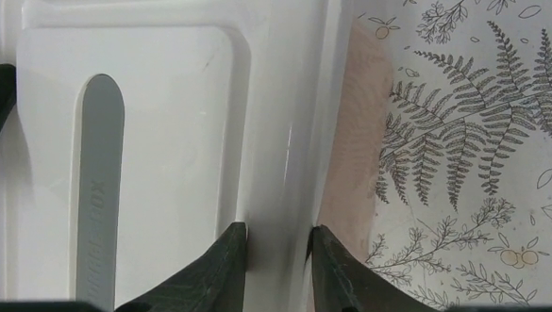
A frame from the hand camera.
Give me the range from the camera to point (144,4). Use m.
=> About 0.168 m.
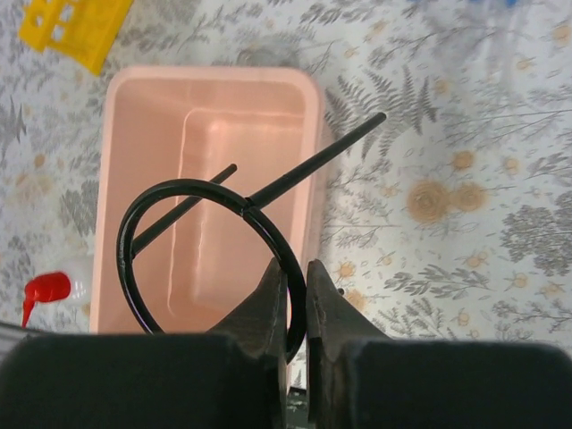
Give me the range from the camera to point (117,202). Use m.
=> About 0.393 m.
